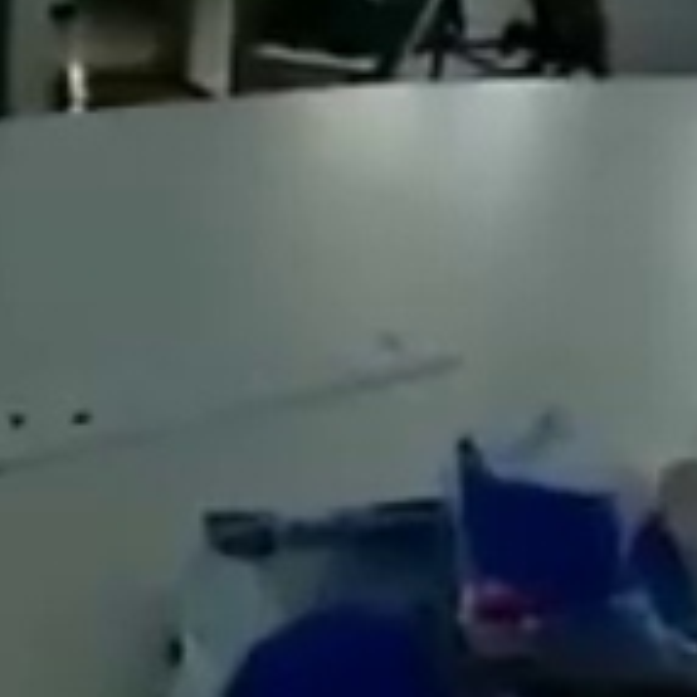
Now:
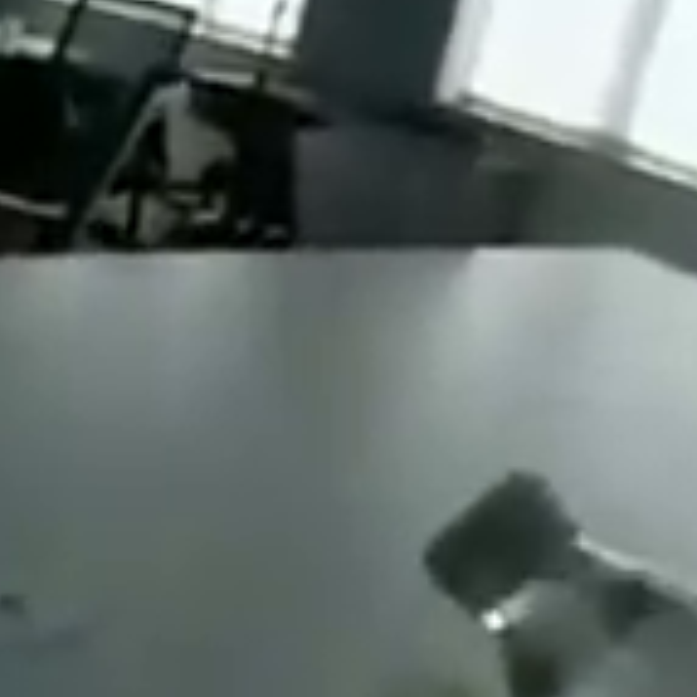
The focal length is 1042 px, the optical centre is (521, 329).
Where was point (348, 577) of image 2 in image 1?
[690, 315]
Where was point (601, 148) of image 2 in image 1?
out of view
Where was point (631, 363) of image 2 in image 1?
out of view
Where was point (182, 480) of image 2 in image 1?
[533, 243]
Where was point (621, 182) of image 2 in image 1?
out of view
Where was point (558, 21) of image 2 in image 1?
out of view
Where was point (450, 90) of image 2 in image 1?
out of view
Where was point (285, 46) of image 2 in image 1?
out of view
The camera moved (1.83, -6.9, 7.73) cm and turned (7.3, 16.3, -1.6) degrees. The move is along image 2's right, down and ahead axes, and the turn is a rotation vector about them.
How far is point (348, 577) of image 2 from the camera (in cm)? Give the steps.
Same point in image 1: (690, 315)
Lens distortion: too large to triangulate
Depth by eye: about 60.2 cm
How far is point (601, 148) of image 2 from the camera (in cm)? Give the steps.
Same point in image 1: out of view, so can't triangulate
Depth by eye: about 269.5 cm
